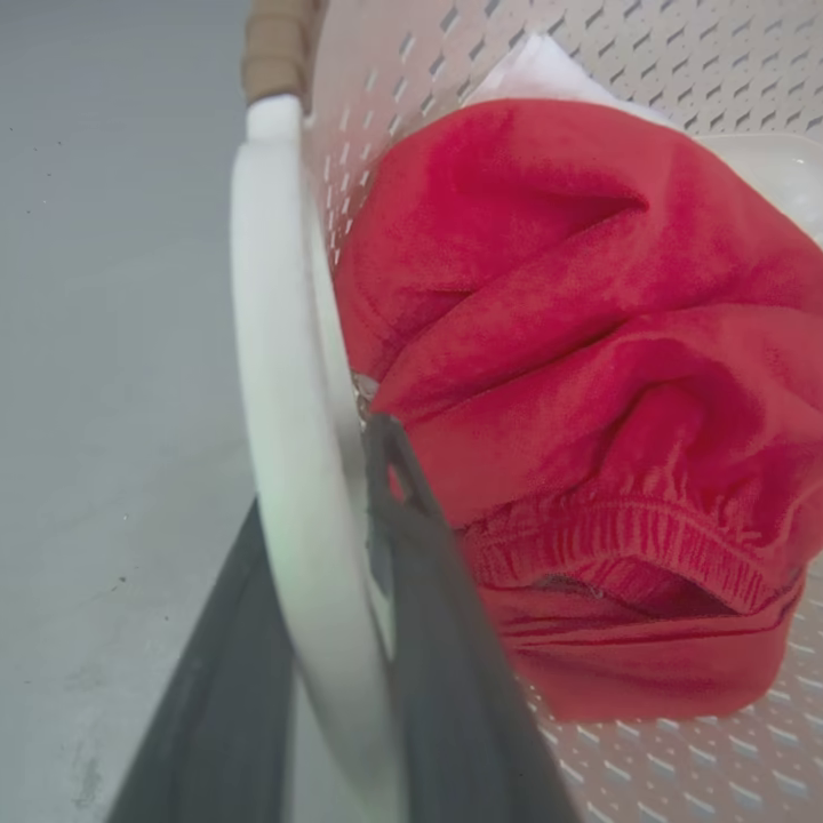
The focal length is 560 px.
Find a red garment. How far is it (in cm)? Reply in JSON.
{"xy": [598, 327], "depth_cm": 17.5}
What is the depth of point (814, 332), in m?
0.170
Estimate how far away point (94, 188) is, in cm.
26.0
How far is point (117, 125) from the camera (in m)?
0.261
